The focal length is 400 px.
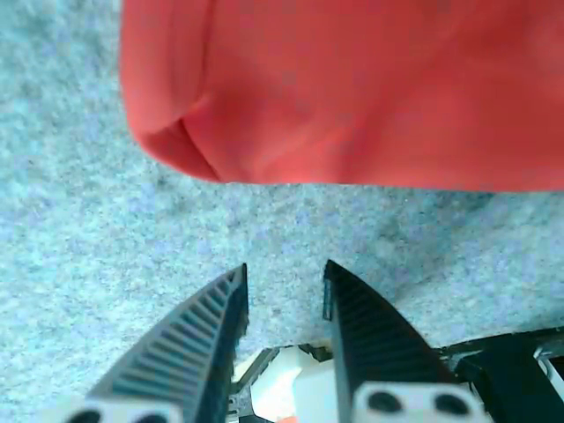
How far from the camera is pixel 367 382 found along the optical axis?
0.263 ft

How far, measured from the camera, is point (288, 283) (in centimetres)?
18.5

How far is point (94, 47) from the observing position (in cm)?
10.9

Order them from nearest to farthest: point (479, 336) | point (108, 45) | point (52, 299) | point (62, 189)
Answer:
point (108, 45)
point (62, 189)
point (52, 299)
point (479, 336)

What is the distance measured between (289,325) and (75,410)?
14.0cm

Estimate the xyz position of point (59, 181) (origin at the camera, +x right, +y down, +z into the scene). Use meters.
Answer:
(-0.075, -0.011, 0.135)

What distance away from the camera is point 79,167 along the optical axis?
13.3 centimetres

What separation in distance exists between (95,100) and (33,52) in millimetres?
19

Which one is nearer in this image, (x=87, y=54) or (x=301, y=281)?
(x=87, y=54)

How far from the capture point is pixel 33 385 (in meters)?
0.219

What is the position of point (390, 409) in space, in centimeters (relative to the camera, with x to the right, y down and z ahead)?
(2.0, 3.6, 7.2)

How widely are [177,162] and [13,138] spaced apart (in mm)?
51

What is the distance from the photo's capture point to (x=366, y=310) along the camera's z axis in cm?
10.4

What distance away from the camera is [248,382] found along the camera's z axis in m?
0.252

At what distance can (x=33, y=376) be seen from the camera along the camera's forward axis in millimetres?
213

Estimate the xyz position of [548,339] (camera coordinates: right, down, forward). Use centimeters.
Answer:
(18.5, 8.8, 27.4)

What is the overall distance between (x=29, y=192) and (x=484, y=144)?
6.17 inches

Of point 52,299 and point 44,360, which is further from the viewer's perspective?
point 44,360

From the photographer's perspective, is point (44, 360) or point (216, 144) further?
point (44, 360)

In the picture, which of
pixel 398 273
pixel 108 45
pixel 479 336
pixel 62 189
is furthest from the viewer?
pixel 479 336

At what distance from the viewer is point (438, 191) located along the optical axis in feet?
0.543

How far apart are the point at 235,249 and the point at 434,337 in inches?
6.10

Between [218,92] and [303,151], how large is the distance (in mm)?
32
